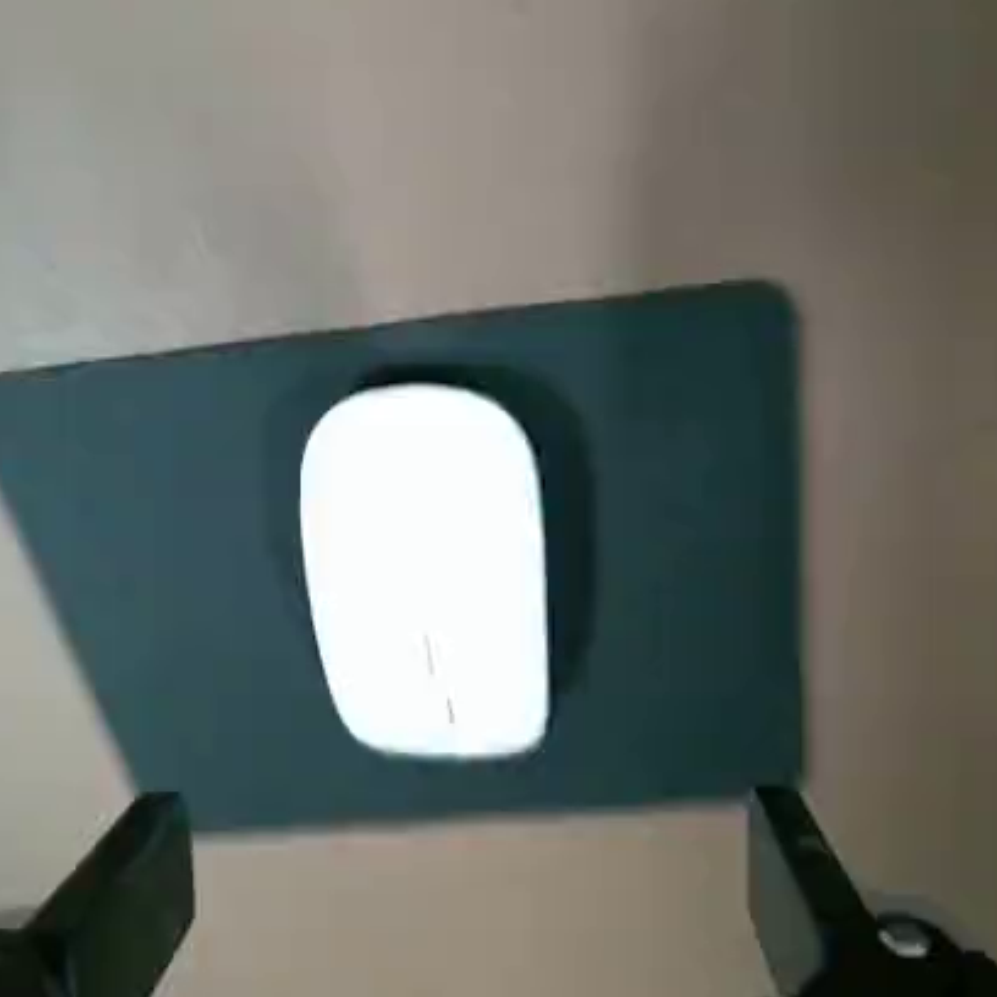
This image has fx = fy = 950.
the mouse height off gripper centerline, wrist view = 20 mm up
depth of the mouse = 239 mm
hand lateral shift for the mouse = 17 mm to the left
